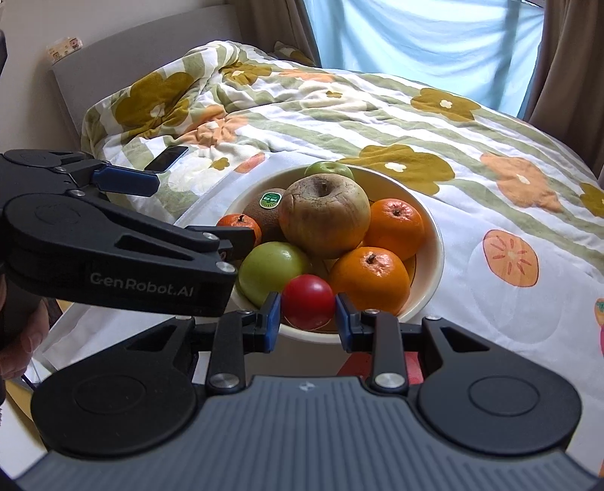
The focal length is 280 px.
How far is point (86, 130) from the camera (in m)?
0.727
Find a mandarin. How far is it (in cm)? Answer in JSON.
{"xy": [374, 278], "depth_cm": 18.5}
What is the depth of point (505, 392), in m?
0.041
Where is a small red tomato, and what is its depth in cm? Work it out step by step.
Position in the image: (307, 299)
Endpoints: (308, 274), (308, 330)
Size in pixels = 330 - 274 = 56 px
True size: about 3.1 cm
Distance = focal length * true size / size in pixels = 280 * 3.1 / 56 = 15.5 cm
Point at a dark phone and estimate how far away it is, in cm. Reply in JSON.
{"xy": [160, 164], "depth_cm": 70.8}
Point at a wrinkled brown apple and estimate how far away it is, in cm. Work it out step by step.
Position in the image: (324, 210)
Endpoints: (278, 216), (370, 216)
Size in pixels = 370 - 278 = 92 px
True size: about 7.1 cm
Distance = focal length * true size / size in pixels = 280 * 7.1 / 92 = 21.6 cm
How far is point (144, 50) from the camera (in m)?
0.870
